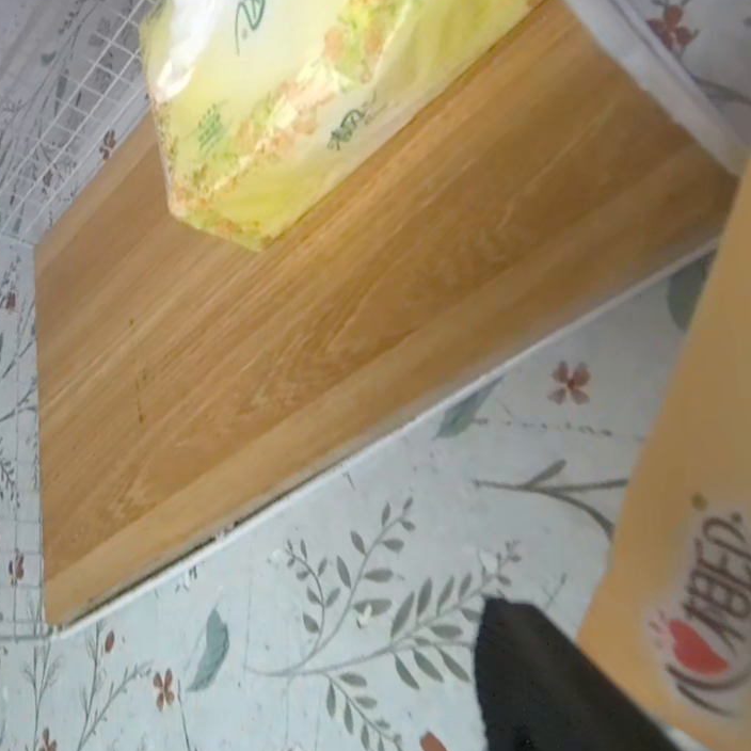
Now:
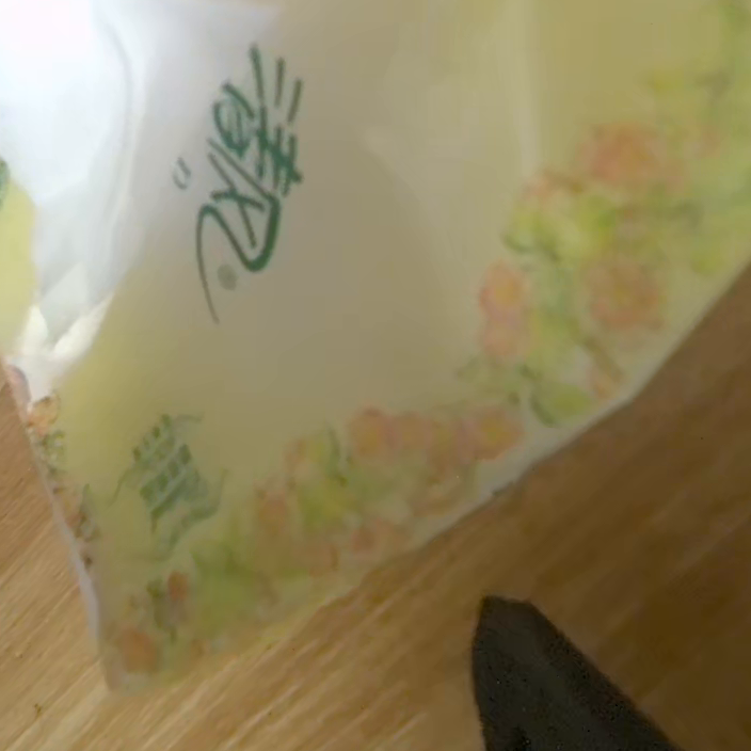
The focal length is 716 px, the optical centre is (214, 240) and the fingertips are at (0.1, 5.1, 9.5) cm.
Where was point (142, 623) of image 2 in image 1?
[187, 185]
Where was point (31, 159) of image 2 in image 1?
out of view
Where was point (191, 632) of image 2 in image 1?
[205, 183]
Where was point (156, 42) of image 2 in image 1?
out of view
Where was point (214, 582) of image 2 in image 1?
[217, 162]
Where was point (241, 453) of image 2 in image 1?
[238, 111]
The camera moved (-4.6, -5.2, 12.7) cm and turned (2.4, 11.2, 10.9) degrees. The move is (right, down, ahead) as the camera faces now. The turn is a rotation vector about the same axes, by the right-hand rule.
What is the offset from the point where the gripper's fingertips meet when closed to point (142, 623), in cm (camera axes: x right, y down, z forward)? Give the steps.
In image 1: (187, 185)
Lens distortion: small, but non-square pixels can throw off triangulation
Depth by eye ~ 10.6 cm
Right of the camera ~ -1.1 cm
Down from the camera ~ 5.3 cm
Offset = (right, down, depth) - fingertips = (-1.1, 5.3, 10.6) - (0.1, 5.1, 9.5) = (-1.2, 0.2, 1.1) cm
Between the fingers? maybe
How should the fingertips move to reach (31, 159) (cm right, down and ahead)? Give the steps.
In image 1: out of view, so can't triangulate
Depth by eye ~ 11.7 cm
Right of the camera = (x - centre x) * depth / focal length = (31 - 214) * 11.7 / 716 = -3.0 cm
Down from the camera = (y - centre y) * depth / focal length = (159 - 240) * 11.7 / 716 = -1.3 cm
Offset = (right, down, depth) - fingertips = (-3.0, -1.3, 11.7) - (0.1, 5.1, 9.5) = (-3.1, -6.4, 2.2) cm
Between the fingers? no
